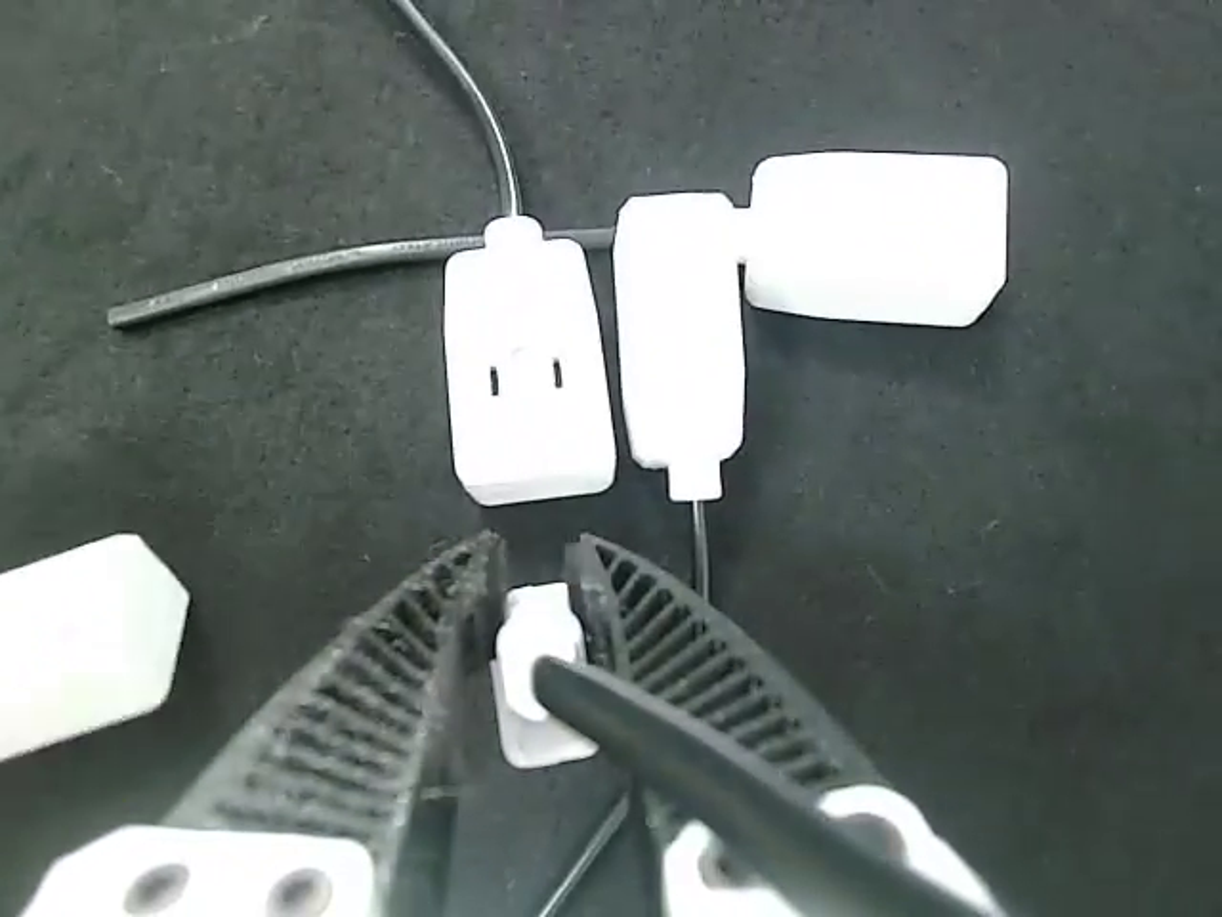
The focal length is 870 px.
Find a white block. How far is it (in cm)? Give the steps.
Pixel: (678, 346)
Endpoints: (673, 193), (688, 500)
Size in pixels = √((688 - 673)² + (500 - 193)²) = 307 px
Actual size ≈ 5.7 cm
Depth = focal length · actual size / size in pixels = 870 · 5.7 / 307 = 16.2 cm
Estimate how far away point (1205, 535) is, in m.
0.175
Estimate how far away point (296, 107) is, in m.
0.196
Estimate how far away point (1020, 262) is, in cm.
18.8
